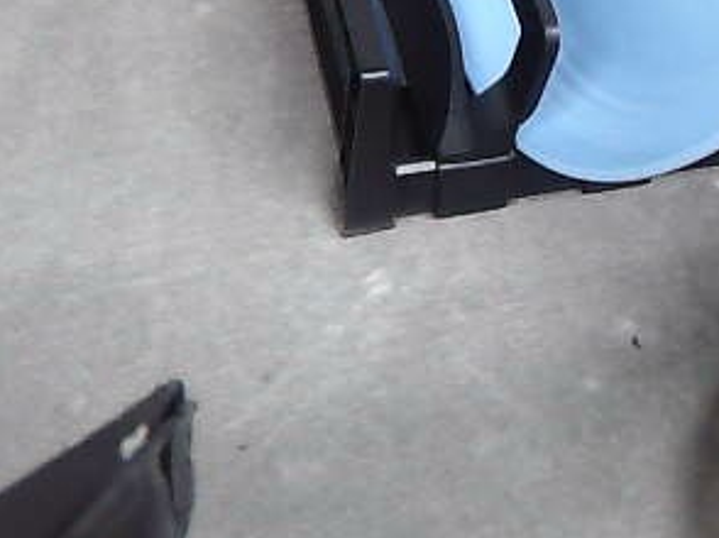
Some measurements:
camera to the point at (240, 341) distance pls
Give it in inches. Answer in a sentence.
Relative to the camera, the point at (240, 341) sits at a depth of 13.0 in.
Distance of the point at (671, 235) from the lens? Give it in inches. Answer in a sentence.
The distance from the camera to the point at (671, 235) is 14.0 in.
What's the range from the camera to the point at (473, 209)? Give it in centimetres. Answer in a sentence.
Relative to the camera, the point at (473, 209) sits at a depth of 35.2 cm.
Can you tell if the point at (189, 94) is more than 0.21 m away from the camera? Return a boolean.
True
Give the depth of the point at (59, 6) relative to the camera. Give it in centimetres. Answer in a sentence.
The point at (59, 6) lies at roughly 38.2 cm from the camera.
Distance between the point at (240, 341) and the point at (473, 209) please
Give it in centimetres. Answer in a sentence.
The point at (473, 209) lies at a distance from the point at (240, 341) of about 8.3 cm.
